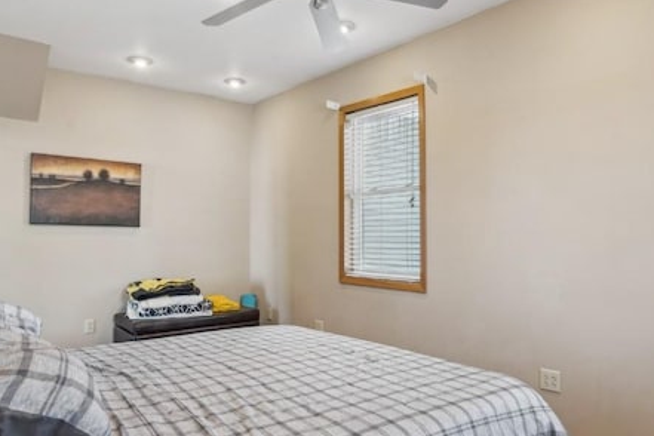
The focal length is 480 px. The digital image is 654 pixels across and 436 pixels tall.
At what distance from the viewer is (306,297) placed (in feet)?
14.3

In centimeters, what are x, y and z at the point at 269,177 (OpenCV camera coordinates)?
(-57, -40, 487)

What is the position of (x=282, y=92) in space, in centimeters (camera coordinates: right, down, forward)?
(-42, -119, 472)

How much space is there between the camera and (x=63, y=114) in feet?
13.3

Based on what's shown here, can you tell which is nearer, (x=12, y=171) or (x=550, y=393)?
(x=550, y=393)

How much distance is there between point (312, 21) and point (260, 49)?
61cm

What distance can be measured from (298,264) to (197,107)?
1.82 m

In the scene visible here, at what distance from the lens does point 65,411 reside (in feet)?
3.50

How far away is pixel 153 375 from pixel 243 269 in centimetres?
303

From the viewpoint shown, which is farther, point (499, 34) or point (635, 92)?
point (499, 34)

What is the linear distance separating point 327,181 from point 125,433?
303cm

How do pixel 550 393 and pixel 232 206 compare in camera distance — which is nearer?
pixel 550 393

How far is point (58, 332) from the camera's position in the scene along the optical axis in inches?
155

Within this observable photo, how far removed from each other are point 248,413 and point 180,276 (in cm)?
326

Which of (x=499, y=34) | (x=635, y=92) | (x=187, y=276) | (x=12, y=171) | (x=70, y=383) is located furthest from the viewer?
(x=187, y=276)

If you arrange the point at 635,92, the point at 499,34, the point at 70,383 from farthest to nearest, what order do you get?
the point at 499,34 > the point at 635,92 > the point at 70,383

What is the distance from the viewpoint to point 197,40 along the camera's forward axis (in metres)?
3.50

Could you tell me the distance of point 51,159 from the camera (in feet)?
13.0

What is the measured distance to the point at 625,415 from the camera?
230cm

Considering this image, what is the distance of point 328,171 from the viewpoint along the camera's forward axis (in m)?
4.18

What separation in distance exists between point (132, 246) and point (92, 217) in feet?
1.36

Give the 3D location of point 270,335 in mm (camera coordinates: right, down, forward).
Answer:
(-330, 698, 2787)

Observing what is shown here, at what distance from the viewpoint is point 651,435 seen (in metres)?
2.20
